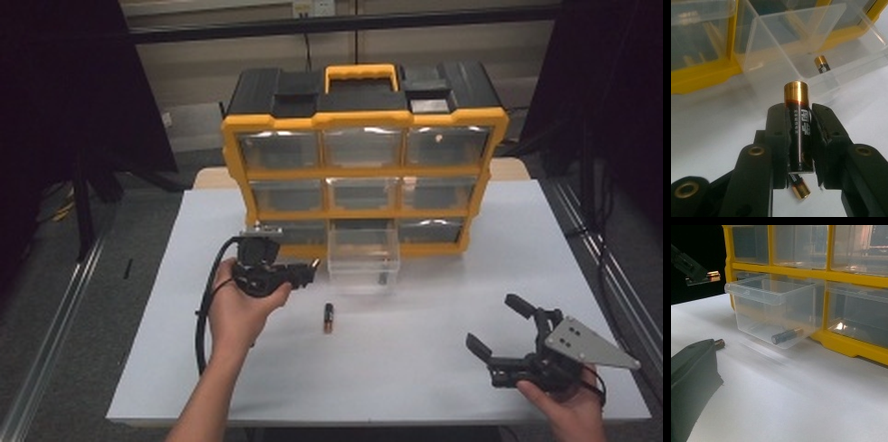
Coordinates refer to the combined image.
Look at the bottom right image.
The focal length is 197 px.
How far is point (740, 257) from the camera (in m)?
0.39
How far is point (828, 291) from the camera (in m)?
0.28
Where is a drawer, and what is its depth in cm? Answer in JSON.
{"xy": [774, 308], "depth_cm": 25.4}
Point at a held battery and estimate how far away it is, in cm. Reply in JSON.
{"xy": [711, 276], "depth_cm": 29.8}
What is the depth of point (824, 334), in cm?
30.8
